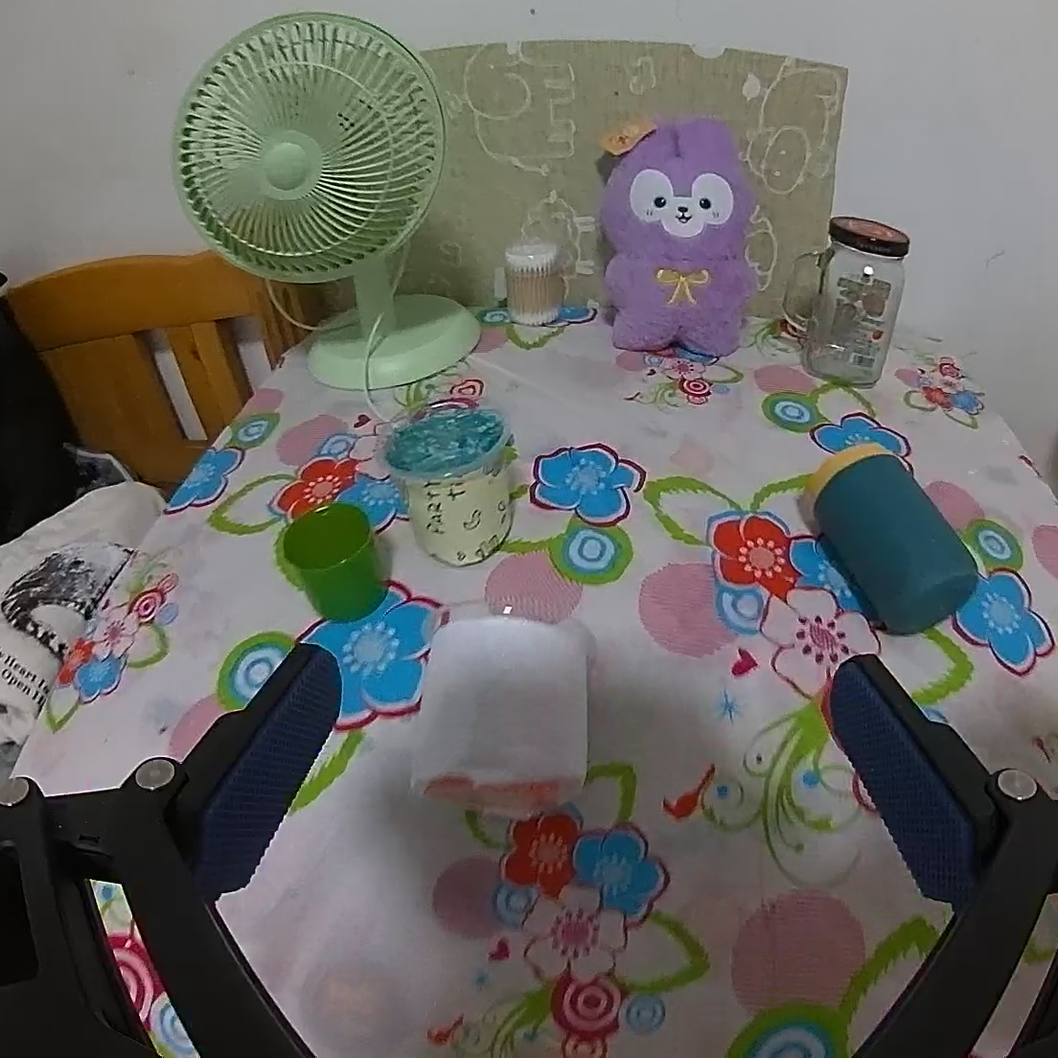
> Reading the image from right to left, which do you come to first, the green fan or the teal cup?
the teal cup
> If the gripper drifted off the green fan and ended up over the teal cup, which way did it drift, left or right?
right
